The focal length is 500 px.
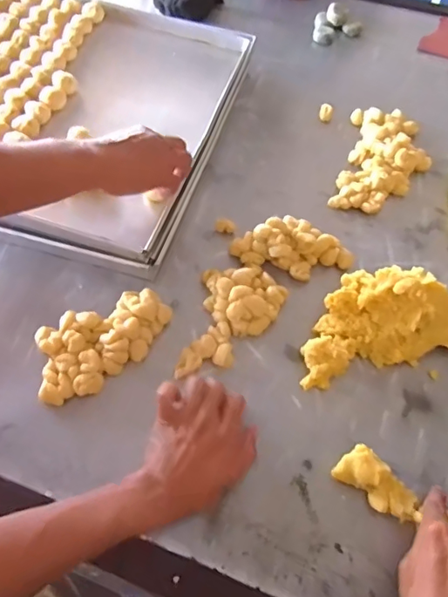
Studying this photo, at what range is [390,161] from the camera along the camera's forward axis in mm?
762

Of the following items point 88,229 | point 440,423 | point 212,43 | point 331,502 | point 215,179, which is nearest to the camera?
point 331,502

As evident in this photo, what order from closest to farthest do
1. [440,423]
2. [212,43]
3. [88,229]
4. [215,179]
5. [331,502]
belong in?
1. [331,502]
2. [440,423]
3. [88,229]
4. [215,179]
5. [212,43]

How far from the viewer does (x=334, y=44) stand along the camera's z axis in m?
1.00

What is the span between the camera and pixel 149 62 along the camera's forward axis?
84.7 centimetres

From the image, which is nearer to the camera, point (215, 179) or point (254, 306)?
point (254, 306)

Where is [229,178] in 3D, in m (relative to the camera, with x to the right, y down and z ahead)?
(0.008, -0.182, 0.763)

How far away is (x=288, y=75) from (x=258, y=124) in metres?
0.18

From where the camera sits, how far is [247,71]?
904mm

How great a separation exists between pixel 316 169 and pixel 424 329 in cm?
31.5

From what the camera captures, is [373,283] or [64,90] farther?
[64,90]

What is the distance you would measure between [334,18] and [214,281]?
676mm

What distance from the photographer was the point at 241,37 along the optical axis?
0.88 metres

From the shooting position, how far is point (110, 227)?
642 millimetres

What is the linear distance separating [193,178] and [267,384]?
0.31m

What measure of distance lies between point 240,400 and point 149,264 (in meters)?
0.21

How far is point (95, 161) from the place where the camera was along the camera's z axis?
0.52 meters

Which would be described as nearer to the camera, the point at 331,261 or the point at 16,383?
the point at 16,383

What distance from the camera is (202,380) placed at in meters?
0.52

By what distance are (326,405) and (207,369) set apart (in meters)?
0.14

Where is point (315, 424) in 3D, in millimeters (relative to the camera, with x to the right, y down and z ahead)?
(98, 135, 548)

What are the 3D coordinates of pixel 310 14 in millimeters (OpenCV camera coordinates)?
(177, -582, 1035)

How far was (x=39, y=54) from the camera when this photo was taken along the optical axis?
2.666 feet
